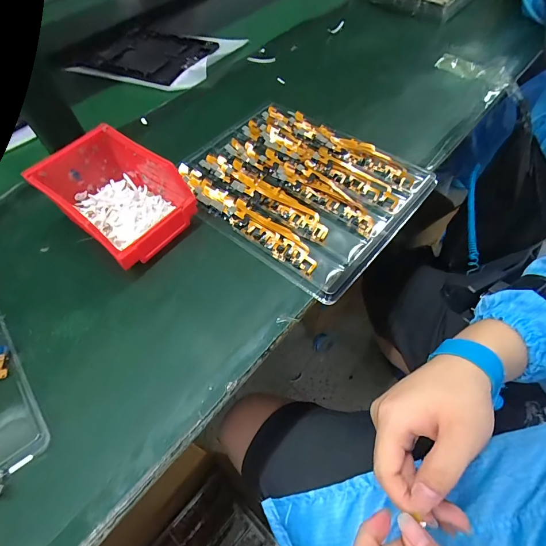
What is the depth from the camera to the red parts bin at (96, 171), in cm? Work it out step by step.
Edges: (66, 145), (172, 241)
True size across the view ≈ 15.9 cm
Apparent size = √((172 − 66)² + (241 − 145)²) = 143 px
Focal length ≈ 340 px
Depth = focal length × true size / apparent size = 340 × 15.9 / 143 = 37.8 cm
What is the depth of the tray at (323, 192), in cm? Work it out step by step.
Edges: (222, 133), (384, 248)
True size across the view ≈ 24.4 cm
Apparent size = √((384 − 222)² + (248 − 133)²) = 199 px
Depth = focal length × true size / apparent size = 340 × 24.4 / 199 = 41.7 cm
